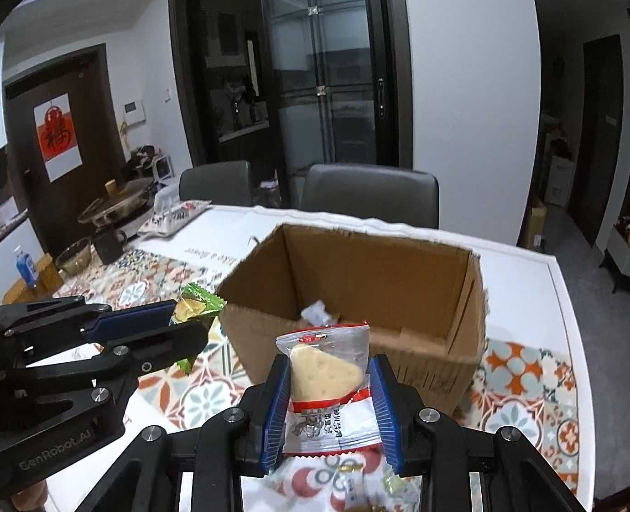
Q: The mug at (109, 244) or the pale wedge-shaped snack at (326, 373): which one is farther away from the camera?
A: The mug
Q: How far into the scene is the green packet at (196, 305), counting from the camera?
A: About 13.6 cm
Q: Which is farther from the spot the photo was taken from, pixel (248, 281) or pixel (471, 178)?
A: Pixel (471, 178)
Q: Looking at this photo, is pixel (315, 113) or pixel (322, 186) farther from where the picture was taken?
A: Pixel (315, 113)
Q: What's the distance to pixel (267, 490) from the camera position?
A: About 21.0 cm
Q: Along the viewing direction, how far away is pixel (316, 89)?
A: About 137.3 cm
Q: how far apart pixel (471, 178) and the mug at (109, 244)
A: About 146.3 cm
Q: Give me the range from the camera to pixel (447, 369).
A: About 16.4 cm
